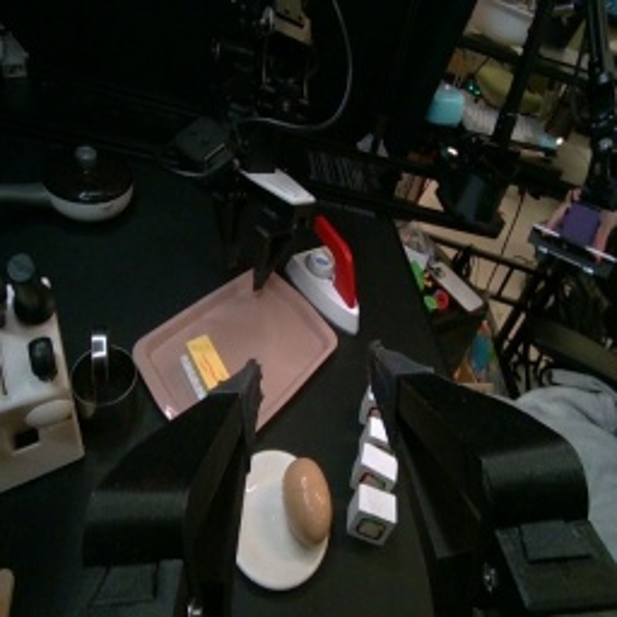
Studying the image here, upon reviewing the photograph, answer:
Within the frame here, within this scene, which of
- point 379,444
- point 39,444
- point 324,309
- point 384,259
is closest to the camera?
point 39,444

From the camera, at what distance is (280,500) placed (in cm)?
33.2

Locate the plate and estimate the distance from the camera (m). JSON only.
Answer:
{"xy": [237, 350], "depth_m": 0.422}

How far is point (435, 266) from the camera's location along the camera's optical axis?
0.854 meters

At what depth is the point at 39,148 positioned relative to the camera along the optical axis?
54.8cm

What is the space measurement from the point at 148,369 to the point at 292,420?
150 mm

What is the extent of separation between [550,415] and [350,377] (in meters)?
0.481

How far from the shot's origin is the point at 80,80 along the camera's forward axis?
673 mm

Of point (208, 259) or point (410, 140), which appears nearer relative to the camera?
point (208, 259)

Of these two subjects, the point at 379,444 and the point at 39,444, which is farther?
the point at 379,444

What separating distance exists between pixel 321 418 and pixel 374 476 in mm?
86

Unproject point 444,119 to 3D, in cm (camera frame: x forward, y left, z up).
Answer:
(89.1, -32.0, 34.2)

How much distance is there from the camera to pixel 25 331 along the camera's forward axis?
0.796ft

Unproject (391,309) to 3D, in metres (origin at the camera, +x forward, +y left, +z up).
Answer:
(0.535, -0.116, 0.002)

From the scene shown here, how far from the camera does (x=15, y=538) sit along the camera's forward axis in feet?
0.903

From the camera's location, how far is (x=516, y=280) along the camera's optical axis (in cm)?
121.1

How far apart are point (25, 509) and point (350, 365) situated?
32.2 cm

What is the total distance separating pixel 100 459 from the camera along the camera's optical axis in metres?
0.322
